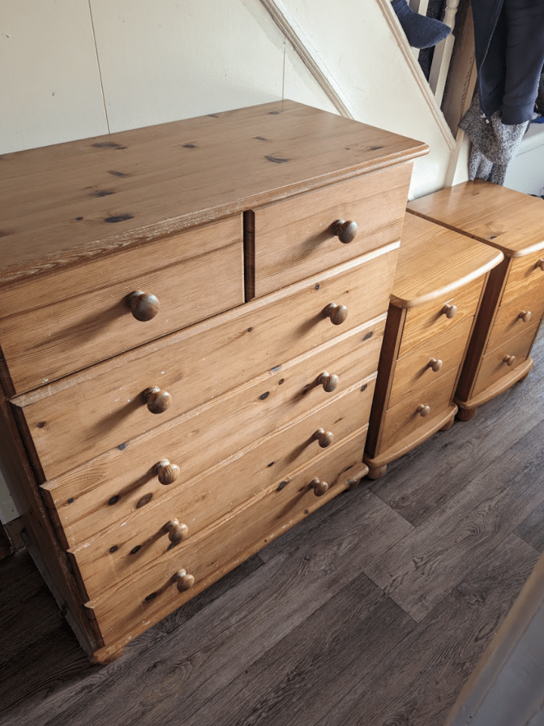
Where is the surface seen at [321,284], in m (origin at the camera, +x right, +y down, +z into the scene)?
(0.10, -0.16, 1.17)

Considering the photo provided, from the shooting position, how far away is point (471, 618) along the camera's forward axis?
1448 millimetres

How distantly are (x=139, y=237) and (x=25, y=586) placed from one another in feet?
3.68

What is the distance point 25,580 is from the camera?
1514mm

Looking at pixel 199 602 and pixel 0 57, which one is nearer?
pixel 0 57

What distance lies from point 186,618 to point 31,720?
0.39 meters

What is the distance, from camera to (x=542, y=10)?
1.57 metres

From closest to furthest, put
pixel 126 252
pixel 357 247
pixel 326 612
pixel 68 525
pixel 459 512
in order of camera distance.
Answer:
pixel 126 252 → pixel 68 525 → pixel 357 247 → pixel 326 612 → pixel 459 512

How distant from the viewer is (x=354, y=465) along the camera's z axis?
5.58ft

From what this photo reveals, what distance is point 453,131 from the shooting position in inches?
78.4

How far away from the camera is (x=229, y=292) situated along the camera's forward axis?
1.01m

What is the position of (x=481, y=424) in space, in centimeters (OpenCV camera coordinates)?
(74, 22, 202)

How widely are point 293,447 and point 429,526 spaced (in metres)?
0.56

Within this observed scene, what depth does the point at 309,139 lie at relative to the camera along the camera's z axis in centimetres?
117

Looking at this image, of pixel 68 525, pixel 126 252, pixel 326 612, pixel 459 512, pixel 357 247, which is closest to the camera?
pixel 126 252

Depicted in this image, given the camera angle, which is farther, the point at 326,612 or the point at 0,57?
the point at 326,612

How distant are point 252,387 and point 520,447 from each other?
3.84 ft

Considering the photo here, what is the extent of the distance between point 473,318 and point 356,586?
0.87 meters

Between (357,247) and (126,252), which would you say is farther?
(357,247)

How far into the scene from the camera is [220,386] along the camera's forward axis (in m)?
1.11

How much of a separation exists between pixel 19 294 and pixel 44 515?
1.44ft

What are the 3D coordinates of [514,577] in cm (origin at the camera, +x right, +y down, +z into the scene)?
(66, 58, 154)

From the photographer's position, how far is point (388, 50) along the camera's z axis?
1.59 m
